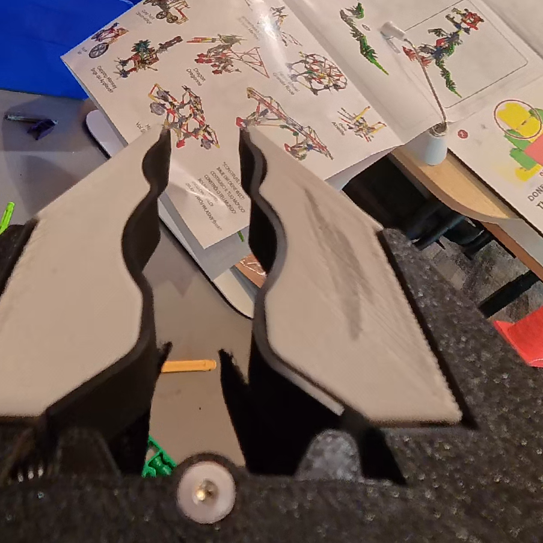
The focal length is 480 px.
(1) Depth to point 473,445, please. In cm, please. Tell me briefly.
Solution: The depth of point 473,445 is 6.9 cm.
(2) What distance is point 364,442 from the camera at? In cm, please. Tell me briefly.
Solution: Along the camera's viewing axis, point 364,442 is 7.0 cm out.
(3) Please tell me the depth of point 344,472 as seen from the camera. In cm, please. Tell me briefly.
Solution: The distance from the camera to point 344,472 is 6.3 cm.
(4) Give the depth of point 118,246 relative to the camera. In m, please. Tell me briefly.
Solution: Point 118,246 appears at a camera distance of 0.087 m.
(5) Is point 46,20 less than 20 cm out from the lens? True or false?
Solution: false
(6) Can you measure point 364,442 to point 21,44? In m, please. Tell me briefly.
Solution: Point 364,442 and point 21,44 are 0.340 m apart.
